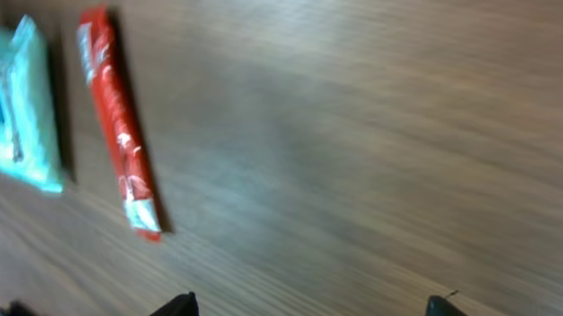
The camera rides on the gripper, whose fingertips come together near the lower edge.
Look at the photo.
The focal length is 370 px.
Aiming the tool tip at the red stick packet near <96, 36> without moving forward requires 13.0 centimetres to the left and 5.8 centimetres up.
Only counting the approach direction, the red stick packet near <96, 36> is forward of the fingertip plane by 16.2 centimetres.
